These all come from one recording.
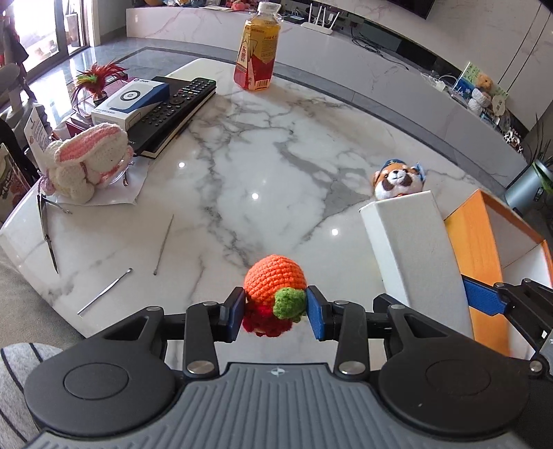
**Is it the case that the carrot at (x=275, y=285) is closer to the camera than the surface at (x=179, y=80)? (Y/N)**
Y.

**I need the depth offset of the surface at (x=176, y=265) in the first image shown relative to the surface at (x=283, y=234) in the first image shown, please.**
-4.5 cm.

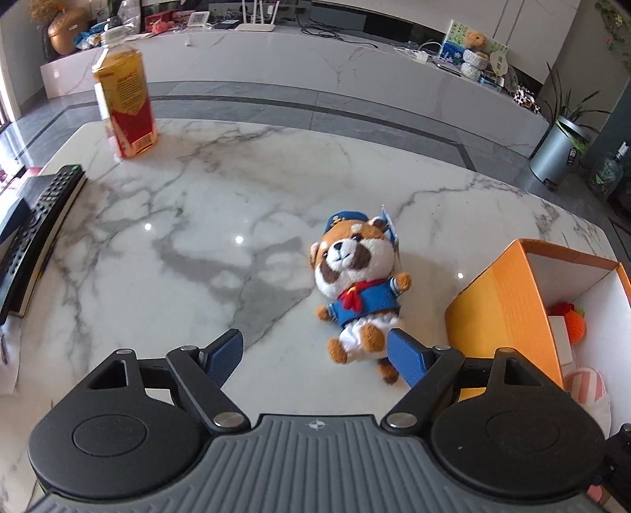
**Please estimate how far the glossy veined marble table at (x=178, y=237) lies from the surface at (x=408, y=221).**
24.8 cm.

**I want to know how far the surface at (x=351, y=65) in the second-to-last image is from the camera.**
130.3 cm.

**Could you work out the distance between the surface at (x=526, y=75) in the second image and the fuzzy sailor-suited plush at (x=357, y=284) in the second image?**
201.0 cm.

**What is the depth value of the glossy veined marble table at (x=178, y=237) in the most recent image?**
26.5 cm.

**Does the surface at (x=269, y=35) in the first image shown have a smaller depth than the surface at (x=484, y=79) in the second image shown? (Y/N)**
Y.

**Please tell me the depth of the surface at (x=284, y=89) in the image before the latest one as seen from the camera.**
47.0 cm.

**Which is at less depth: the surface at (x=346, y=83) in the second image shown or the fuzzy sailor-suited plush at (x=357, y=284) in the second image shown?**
The fuzzy sailor-suited plush at (x=357, y=284) in the second image shown.

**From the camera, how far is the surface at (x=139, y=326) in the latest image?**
21.1 cm.

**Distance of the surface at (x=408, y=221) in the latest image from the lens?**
32.4 cm.

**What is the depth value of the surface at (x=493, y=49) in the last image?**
110.6 cm.

